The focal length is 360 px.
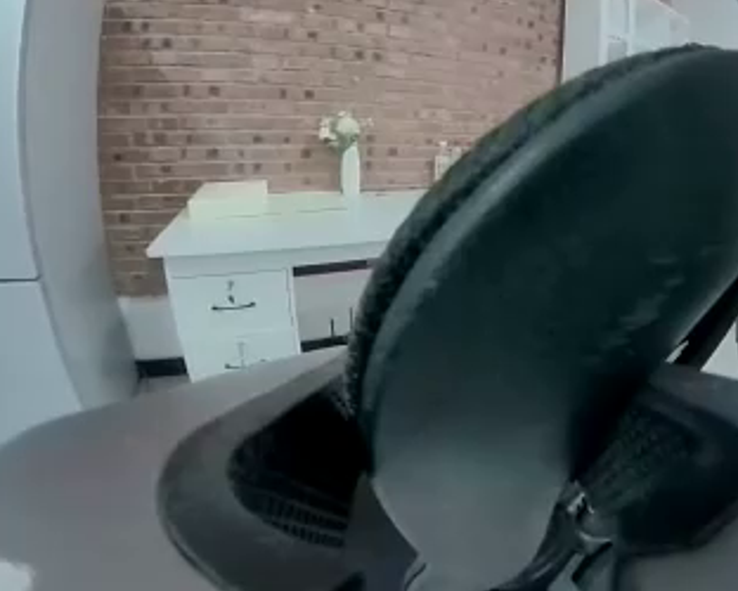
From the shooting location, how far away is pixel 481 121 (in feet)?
5.067

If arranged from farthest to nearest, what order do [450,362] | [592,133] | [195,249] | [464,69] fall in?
[464,69] → [195,249] → [450,362] → [592,133]

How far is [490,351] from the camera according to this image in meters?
0.062

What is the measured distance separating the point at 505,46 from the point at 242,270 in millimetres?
1570

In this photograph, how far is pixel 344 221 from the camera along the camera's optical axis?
115.2cm

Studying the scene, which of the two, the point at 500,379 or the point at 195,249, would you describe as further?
the point at 195,249

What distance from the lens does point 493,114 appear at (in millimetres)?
1542

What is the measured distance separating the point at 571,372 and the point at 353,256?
961 mm

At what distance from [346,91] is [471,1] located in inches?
30.62

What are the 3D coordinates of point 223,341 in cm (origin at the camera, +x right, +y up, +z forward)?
(-41.7, -14.2, 108.7)

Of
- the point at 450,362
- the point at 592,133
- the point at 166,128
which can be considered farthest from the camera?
the point at 166,128

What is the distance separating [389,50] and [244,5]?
62.4cm

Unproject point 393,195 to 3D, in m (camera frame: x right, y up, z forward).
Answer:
(0.096, 0.423, 1.499)

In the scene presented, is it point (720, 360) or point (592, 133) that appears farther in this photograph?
point (720, 360)

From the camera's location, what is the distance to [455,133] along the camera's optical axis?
154.2cm

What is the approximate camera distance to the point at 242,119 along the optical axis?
1.307 metres

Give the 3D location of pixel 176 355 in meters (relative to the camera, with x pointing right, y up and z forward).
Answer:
(-0.865, -0.299, 1.672)

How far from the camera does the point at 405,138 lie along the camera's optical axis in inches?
58.82

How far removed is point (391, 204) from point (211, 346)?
78.2 cm

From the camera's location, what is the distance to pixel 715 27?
4.005ft

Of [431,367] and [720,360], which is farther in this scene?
[720,360]

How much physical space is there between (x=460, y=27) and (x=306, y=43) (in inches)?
28.64

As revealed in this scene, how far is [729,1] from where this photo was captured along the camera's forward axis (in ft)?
3.367
